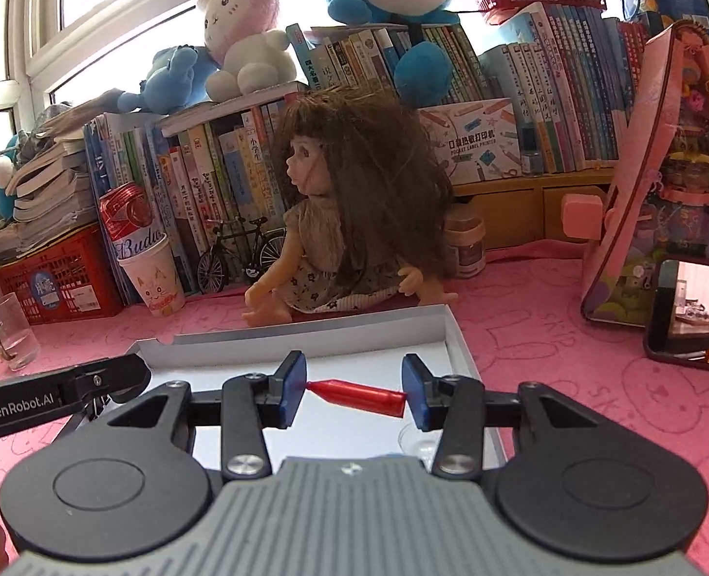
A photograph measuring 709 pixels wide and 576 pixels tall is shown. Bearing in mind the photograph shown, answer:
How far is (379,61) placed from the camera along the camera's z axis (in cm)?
40.2

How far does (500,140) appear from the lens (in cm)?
37.8

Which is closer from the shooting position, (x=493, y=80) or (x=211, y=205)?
(x=493, y=80)

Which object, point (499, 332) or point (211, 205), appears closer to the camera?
point (499, 332)

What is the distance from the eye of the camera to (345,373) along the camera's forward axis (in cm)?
27.9

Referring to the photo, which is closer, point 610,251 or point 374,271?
point 610,251

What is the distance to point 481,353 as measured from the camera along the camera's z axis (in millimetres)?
271

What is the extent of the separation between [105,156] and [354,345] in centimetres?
44.0

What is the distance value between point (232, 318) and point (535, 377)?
32.7 cm

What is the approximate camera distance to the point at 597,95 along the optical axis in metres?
0.356

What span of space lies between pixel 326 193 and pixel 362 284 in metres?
0.096

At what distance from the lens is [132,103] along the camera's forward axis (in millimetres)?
425

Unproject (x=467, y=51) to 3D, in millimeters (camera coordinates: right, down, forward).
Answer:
(149, -306, 384)

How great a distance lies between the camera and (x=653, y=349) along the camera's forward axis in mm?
203

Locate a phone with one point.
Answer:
[699,314]

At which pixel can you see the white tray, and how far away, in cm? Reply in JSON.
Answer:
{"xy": [458, 348], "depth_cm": 24.5}

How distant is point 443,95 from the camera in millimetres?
380

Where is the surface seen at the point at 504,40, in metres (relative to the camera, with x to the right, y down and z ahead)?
(0.208, -0.338, 0.384)

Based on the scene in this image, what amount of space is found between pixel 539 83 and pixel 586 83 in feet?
0.286
